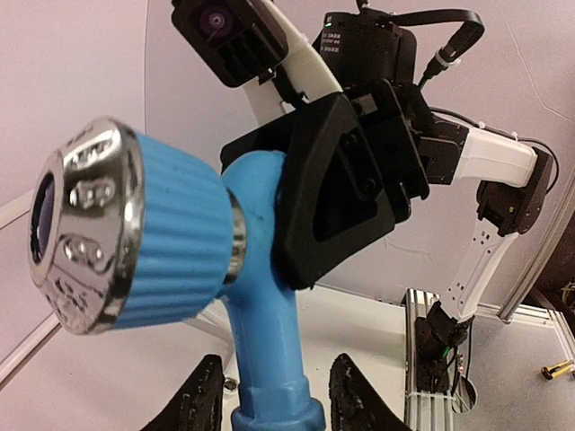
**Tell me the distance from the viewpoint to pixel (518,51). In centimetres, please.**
42.1 cm.

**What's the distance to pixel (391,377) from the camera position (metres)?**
0.520 m.

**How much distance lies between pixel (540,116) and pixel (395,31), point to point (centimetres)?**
55.7 cm.

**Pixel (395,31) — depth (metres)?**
0.170 m.

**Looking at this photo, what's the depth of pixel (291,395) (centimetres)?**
7.2 cm.

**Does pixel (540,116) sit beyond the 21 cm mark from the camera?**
Yes.

